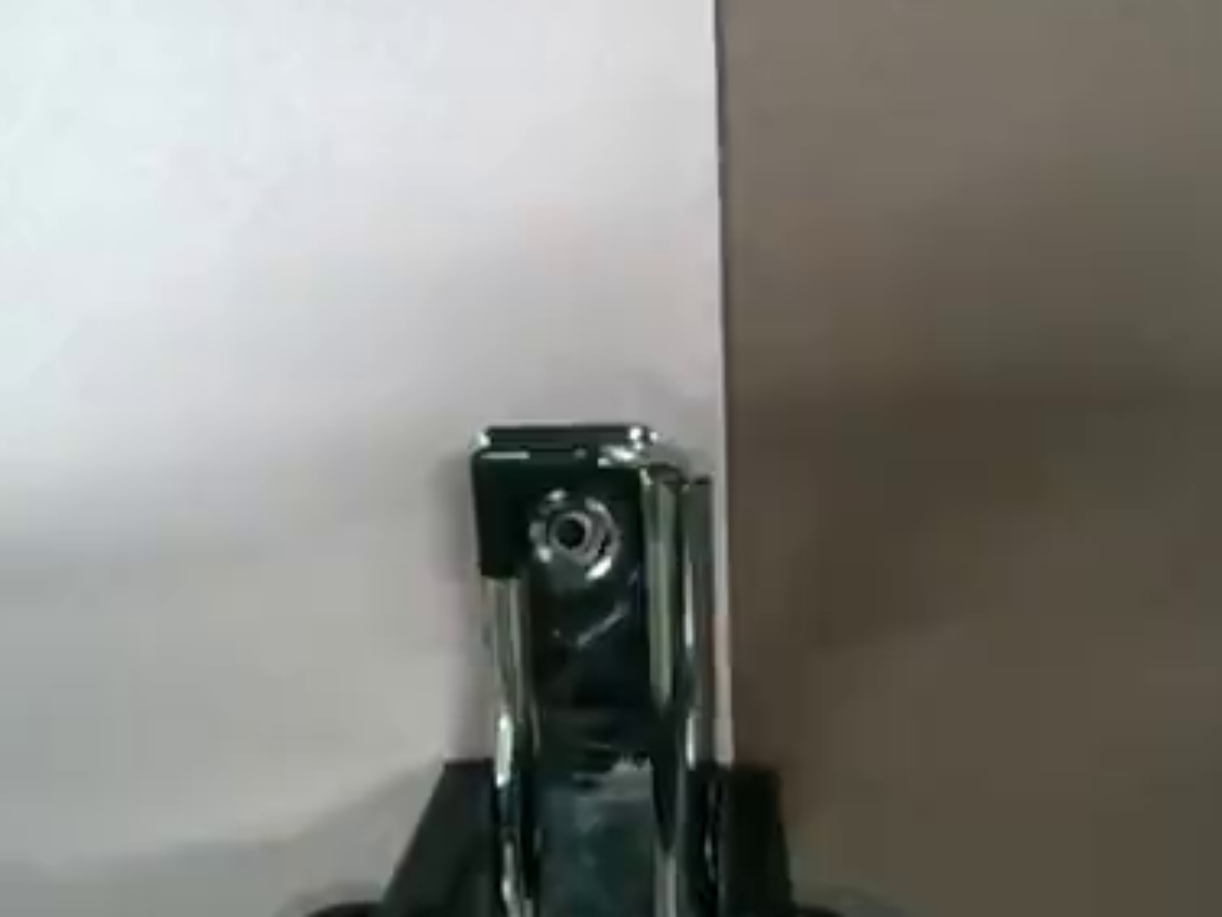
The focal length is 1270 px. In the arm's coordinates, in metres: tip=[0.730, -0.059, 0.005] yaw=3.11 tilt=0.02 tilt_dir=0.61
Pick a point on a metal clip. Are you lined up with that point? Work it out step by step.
Metal clip: at (586, 733)
Going straight down, the gripper lands at: (615, 833)
Gap right in the image: about -0.002 m
Gap up in the image: about 0.019 m
Image right, in the arm's axes = (cos(yaw), sin(yaw)) = (cos(3.11), sin(3.11)) = (-1.000, 0.032)
Image up, in the arm's axes = (-sin(yaw), cos(yaw)) = (-0.032, -1.000)
Move = gap right * image right + gap up * image up = -0.002 * (-1.000, 0.032) + 0.019 * (-0.032, -1.000) = (0.001, -0.019) m
Goal = tip + move = (0.730, -0.059) + (0.001, -0.019) = (0.731, -0.078) m
Length of the move = sqrt(0.001^2 + (-0.019)^2) = 0.019 m
Lined up (within 0.02 m)? 0.019 < 0.02, so yes
